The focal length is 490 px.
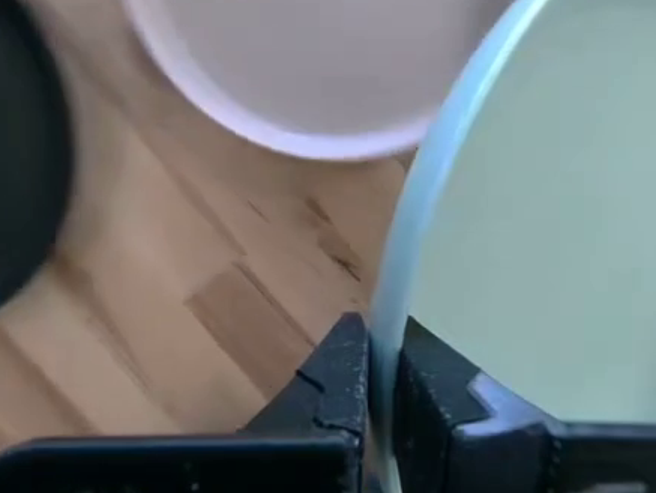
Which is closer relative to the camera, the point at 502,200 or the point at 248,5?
the point at 502,200

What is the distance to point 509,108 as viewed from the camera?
11.0 cm

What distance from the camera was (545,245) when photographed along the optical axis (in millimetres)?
136

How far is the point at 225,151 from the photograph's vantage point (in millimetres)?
240

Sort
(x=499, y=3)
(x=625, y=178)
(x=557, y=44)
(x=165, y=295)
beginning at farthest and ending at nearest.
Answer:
(x=165, y=295) → (x=499, y=3) → (x=625, y=178) → (x=557, y=44)

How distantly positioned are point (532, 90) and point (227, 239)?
0.564 feet

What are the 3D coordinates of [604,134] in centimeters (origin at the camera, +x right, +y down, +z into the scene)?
(7.5, -3.0, 13.2)

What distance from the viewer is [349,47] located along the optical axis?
0.229 metres

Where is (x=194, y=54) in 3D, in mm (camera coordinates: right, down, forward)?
(-62, -89, 227)

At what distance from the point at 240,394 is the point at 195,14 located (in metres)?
0.194

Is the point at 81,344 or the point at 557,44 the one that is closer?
the point at 557,44

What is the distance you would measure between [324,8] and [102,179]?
13.6 centimetres

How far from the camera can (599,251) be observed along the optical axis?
150mm

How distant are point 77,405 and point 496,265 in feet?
0.809

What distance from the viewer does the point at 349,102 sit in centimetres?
23.3

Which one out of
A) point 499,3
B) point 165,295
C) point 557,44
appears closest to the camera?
point 557,44

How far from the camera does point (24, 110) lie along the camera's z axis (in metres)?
0.230

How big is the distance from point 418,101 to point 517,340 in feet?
0.442

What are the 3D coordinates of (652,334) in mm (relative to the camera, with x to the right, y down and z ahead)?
(118, 32, 175)

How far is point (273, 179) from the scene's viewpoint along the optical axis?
0.796 feet

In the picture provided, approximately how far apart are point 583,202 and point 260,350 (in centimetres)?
17.9

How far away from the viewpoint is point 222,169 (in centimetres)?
24.2

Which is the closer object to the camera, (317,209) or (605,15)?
(605,15)
